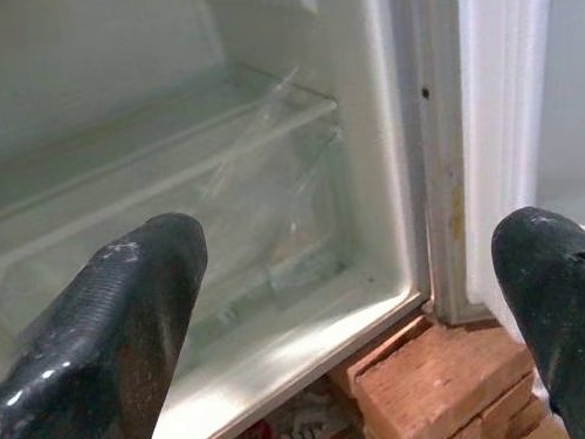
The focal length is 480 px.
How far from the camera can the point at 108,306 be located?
64 mm

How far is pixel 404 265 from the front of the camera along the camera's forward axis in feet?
1.754

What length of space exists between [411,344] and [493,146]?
287 mm

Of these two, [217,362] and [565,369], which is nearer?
[565,369]

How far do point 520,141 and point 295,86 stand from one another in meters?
0.292

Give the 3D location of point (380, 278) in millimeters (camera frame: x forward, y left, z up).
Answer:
(573, -106, -71)

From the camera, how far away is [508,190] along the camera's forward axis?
34.5cm

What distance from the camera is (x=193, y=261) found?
95mm

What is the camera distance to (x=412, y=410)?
490mm

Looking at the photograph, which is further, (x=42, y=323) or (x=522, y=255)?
(x=522, y=255)

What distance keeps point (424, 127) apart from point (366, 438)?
1.442ft

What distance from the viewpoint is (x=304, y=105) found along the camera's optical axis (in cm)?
50.7

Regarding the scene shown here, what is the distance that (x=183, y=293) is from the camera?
0.289 ft

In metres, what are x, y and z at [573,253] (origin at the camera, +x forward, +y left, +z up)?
(0.074, -0.045, -0.005)

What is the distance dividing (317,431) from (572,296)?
0.686 m

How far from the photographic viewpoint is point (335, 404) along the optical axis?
712mm

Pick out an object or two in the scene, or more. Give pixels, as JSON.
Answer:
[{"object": "clear crisper drawer", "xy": [170, 200]}]

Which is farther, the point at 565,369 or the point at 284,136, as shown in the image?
the point at 284,136
